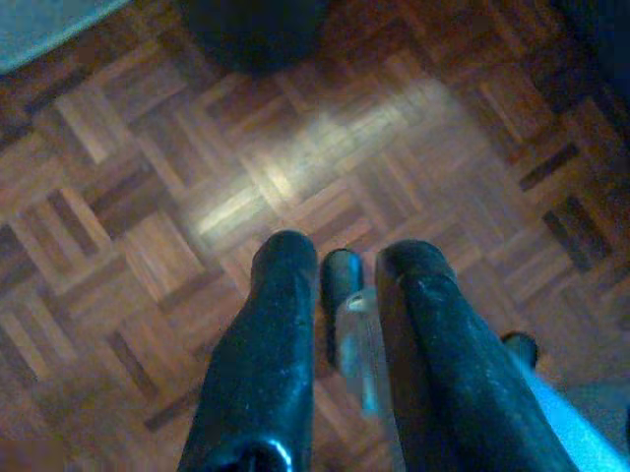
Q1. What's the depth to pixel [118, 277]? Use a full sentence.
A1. Pixel [118, 277] has a depth from the camera of 65.2cm.

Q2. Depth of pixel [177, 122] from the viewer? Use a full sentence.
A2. Along the camera's viewing axis, pixel [177, 122] is 66.1cm out.

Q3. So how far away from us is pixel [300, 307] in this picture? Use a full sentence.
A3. Pixel [300, 307] sits 7.0cm from the camera.

